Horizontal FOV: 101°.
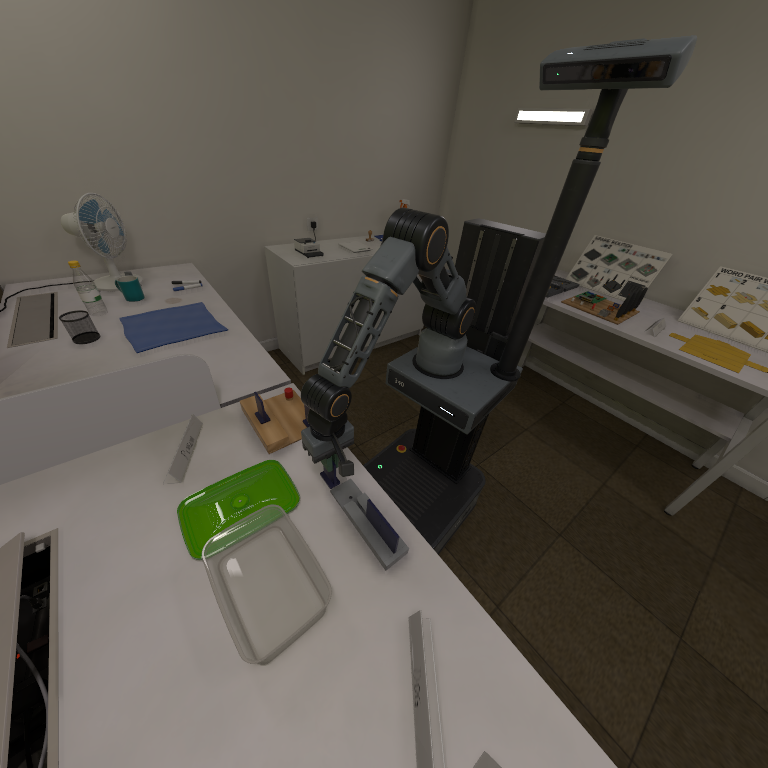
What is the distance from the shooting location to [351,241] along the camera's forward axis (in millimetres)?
2320

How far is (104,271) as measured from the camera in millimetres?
1706

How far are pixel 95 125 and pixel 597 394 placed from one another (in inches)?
127.53

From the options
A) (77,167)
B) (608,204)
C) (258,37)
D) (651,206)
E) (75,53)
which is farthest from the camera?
(608,204)

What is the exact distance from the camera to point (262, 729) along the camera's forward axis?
0.46 m

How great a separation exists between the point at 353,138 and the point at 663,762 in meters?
3.21

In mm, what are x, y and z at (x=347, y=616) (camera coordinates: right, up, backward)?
(-66, -423, -577)

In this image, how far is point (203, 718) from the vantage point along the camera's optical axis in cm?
46.5

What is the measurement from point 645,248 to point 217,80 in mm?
2440

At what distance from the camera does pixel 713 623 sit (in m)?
1.28

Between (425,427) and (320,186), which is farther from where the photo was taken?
(320,186)

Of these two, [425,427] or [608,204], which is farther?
[608,204]

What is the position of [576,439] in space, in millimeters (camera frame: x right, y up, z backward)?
(1245, -359, -2051)

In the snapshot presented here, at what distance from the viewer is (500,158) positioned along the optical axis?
7.629 ft

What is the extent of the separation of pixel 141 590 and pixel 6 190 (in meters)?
1.87

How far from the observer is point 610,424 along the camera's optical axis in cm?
219.3

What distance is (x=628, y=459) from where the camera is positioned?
1.95 metres

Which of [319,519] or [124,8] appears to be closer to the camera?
[319,519]

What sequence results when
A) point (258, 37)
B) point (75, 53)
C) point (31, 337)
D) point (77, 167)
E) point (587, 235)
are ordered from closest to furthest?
point (31, 337), point (75, 53), point (77, 167), point (258, 37), point (587, 235)

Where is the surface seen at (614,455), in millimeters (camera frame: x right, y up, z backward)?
(1429, -443, -1967)

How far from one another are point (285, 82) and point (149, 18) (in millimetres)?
613

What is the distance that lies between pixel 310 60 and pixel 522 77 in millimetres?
1349

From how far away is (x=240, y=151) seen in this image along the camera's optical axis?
70.55 inches
